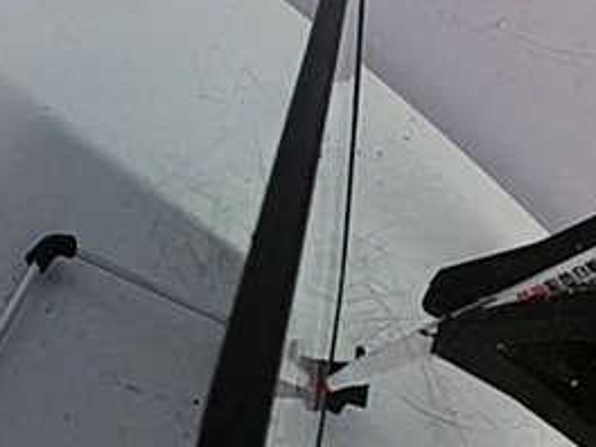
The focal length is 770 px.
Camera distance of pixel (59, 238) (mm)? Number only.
345
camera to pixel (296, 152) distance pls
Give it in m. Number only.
0.095
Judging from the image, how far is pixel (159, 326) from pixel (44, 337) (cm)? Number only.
6.0
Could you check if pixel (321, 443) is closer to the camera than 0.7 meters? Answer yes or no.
yes
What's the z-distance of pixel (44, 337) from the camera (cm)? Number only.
30.7
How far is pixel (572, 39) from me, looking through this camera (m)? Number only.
0.660
